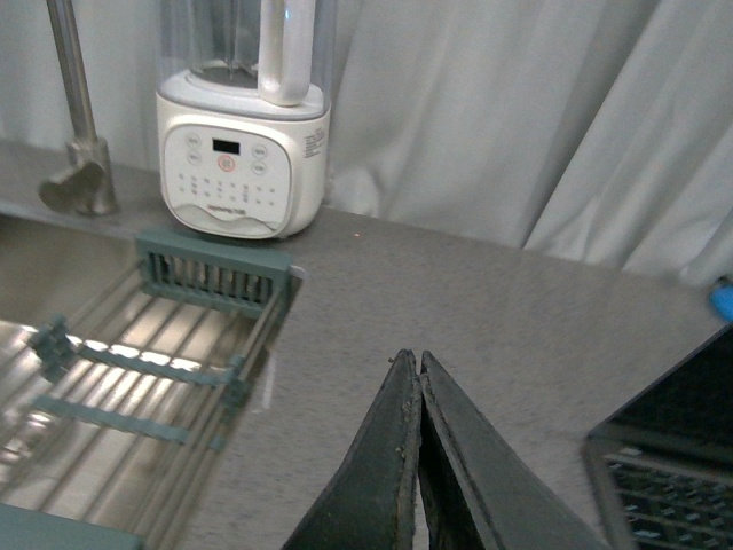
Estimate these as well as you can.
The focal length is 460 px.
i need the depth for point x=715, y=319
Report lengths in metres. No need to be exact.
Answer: Maybe 0.63 m.
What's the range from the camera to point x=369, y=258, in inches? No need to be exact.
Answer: Approximately 24 in.
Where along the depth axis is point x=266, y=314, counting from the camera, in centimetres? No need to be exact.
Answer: Roughly 53 cm.
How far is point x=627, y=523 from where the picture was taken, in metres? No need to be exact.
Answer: Its depth is about 0.34 m.
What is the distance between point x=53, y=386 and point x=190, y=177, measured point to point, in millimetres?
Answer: The distance is about 262 mm.
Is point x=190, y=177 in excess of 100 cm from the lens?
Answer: no
